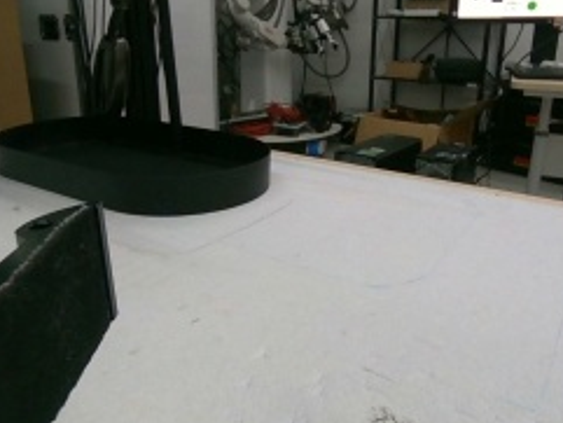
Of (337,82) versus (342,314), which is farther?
(337,82)

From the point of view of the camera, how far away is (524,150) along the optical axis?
268.4 centimetres

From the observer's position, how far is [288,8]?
3031 mm

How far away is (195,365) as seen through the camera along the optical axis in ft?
0.698

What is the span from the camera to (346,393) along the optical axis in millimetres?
195

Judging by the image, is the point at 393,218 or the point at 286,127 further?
the point at 286,127

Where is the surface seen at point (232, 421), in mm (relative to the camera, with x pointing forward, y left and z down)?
(182, 17, 75)

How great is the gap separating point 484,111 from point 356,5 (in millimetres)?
1146

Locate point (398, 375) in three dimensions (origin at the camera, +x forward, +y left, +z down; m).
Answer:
(0.205, -0.047, 0.066)

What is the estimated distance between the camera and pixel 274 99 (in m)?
3.259

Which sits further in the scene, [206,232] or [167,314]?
[206,232]

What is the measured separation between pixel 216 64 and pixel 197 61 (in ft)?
0.415

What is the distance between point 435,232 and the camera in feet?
1.121

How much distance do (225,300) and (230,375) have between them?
0.194ft

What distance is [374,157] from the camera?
1702mm

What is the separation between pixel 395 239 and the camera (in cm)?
33.1

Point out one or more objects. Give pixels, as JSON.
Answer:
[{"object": "tray", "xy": [136, 167]}]

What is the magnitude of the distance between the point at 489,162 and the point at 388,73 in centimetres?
85.7
